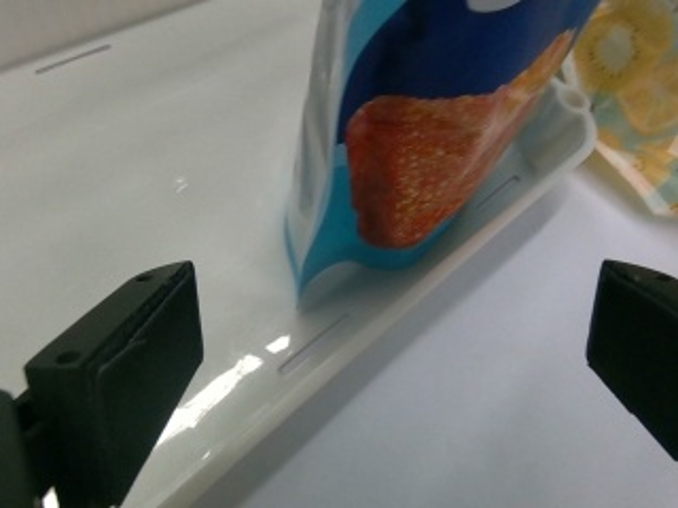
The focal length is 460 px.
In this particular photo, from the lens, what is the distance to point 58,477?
64 mm

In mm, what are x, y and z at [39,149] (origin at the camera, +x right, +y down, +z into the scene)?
(-126, -44, 195)

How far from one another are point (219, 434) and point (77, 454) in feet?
0.332

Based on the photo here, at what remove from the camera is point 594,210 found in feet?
0.751

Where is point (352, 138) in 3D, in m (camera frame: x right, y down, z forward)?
(0.004, -0.029, 0.117)

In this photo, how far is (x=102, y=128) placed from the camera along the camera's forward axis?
20.4 centimetres

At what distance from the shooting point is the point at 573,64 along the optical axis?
241 mm

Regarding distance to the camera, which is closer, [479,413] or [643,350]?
[643,350]

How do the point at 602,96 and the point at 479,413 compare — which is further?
the point at 602,96

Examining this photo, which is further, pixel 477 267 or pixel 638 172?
pixel 638 172

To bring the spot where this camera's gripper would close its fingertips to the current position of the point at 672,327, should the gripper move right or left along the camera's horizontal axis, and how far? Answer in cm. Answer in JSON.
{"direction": "right", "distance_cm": 4.1}

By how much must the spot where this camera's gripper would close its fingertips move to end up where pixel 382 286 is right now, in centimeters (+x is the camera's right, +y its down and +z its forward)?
(0.6, 0.6, 7.9)

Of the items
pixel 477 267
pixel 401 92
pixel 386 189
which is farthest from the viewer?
pixel 477 267

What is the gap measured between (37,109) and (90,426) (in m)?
0.192

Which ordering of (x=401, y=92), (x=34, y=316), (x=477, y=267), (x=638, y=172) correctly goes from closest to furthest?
(x=401, y=92) < (x=34, y=316) < (x=477, y=267) < (x=638, y=172)

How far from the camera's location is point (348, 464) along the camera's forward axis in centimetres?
15.9

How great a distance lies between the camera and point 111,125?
20.6cm

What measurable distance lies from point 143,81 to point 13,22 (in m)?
0.053

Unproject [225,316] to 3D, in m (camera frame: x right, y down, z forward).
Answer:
(-0.043, 0.024, 0.178)

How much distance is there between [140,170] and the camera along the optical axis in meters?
0.198

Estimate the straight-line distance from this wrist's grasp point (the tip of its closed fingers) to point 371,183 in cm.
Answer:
3.3

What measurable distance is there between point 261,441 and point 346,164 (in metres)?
0.099

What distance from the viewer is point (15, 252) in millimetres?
175

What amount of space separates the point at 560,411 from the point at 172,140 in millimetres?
200

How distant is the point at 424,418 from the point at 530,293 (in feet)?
0.248

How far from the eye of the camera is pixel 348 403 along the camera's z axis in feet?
0.556

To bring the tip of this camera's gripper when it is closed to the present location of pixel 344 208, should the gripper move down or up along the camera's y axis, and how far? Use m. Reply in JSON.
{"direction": "up", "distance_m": 0.021}
